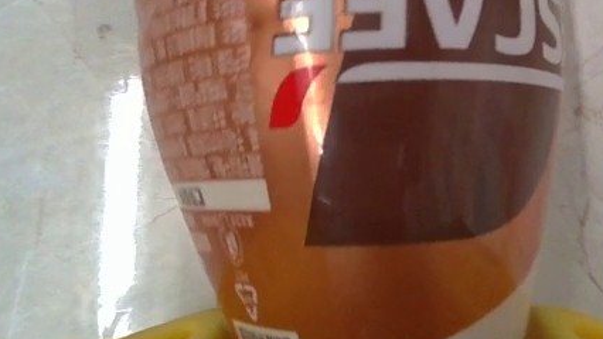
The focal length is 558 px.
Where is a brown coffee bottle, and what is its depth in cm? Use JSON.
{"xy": [353, 71], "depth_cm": 6.2}
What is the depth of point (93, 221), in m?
0.10
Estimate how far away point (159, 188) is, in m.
0.10
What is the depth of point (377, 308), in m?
0.07
